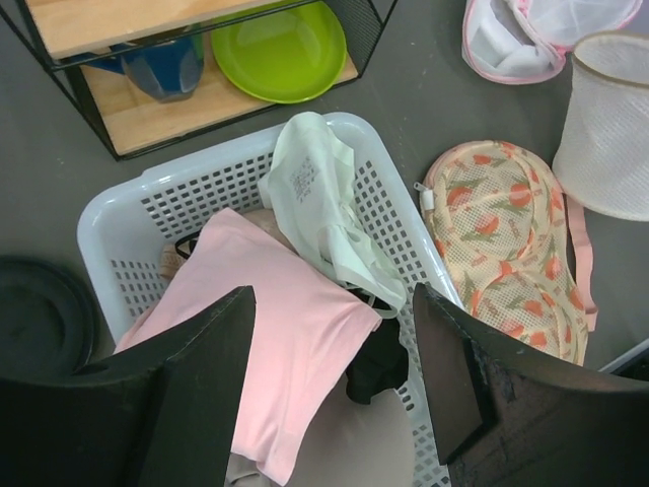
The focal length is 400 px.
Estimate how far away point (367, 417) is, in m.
0.332
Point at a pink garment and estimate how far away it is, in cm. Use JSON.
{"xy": [311, 327], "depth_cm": 28.5}
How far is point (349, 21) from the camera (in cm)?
45.5
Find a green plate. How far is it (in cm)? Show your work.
Position in the image: (285, 56)
Endpoints: (226, 74), (345, 41)
Size in pixels = √((345 − 226)² + (74 − 41)²) = 123 px
Physical size ≈ 14.5 cm
Depth = focal length × physical size ÷ size in pixels = 400 × 14.5 ÷ 123 = 47.2 cm
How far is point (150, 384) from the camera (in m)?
0.068
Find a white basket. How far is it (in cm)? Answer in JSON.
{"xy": [147, 212], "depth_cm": 34.1}
